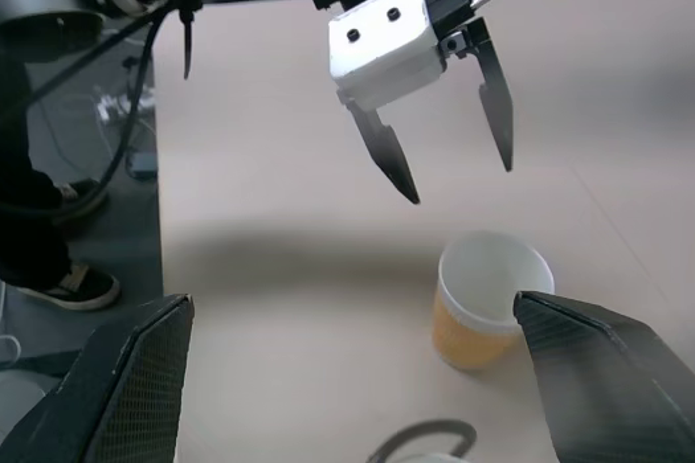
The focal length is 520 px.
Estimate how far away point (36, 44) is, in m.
0.276
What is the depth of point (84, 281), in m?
1.211
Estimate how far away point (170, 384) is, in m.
0.087
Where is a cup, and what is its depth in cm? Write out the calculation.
Position in the image: (485, 267)
Edges: (436, 351), (521, 242)
Apparent size = sqrt((521 - 436)^2 + (351 - 242)^2) = 138 px
Physical size: about 9.5 cm
Distance from the camera = focal length * physical size / apparent size = 520 * 9.5 / 138 = 35.8 cm
